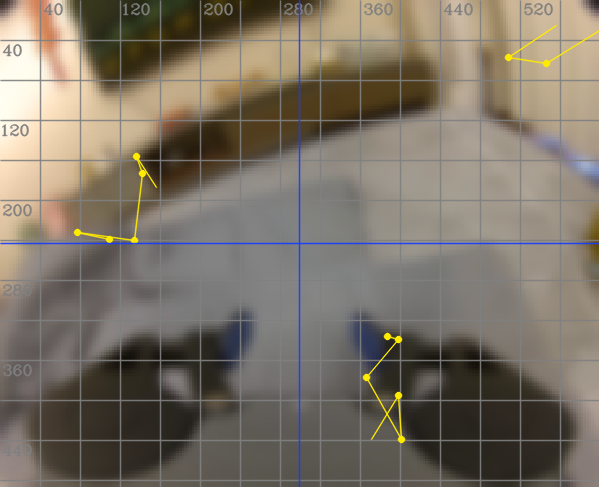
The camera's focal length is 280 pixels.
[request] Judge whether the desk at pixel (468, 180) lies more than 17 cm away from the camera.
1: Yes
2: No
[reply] 1
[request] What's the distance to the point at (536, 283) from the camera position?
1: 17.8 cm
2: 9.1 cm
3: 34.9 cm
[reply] 1
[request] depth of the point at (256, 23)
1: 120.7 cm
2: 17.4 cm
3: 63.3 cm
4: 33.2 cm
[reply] 1
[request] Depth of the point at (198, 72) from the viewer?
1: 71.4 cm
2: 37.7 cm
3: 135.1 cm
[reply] 3
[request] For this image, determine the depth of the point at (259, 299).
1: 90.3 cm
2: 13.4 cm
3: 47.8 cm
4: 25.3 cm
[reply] 4
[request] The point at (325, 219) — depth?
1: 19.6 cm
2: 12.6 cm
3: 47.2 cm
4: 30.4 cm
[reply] 4
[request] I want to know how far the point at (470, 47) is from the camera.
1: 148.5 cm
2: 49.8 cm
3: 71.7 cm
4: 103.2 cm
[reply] 4
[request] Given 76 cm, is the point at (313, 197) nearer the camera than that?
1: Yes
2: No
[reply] 1
